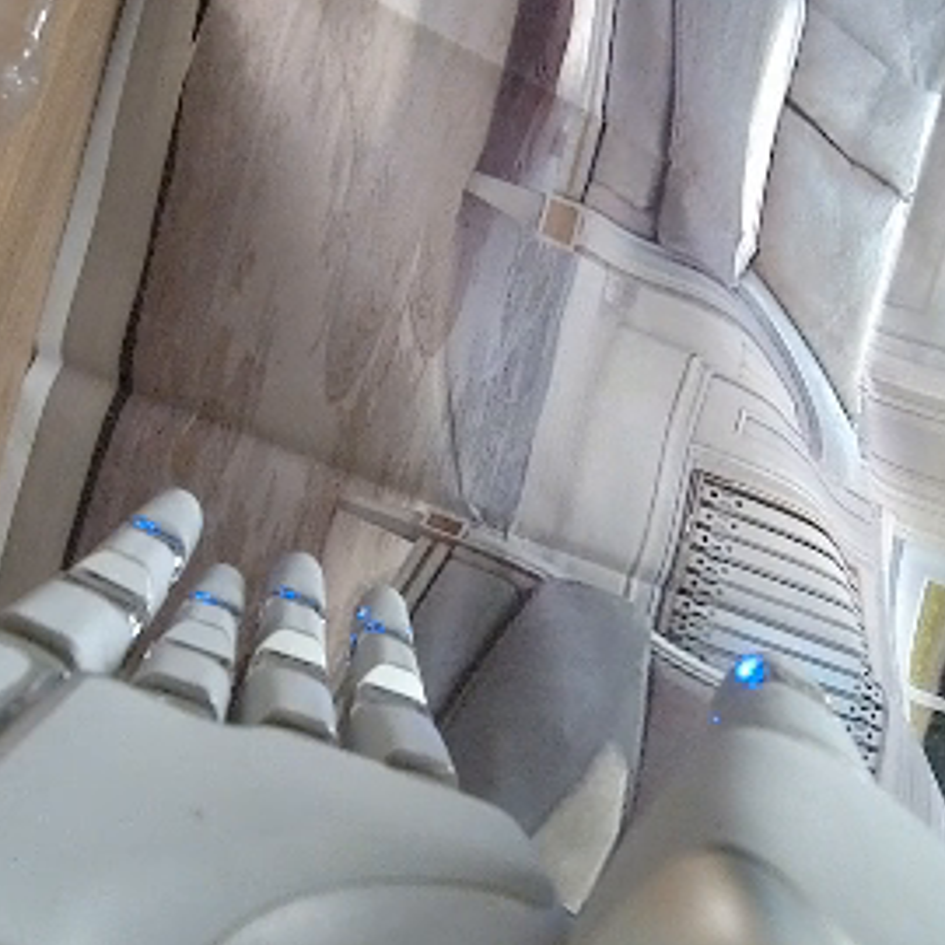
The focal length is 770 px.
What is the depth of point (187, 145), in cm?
43.5
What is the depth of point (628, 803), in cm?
49.4
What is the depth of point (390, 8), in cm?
44.3
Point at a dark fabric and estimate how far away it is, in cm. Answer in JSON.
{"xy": [547, 708], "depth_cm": 47.5}
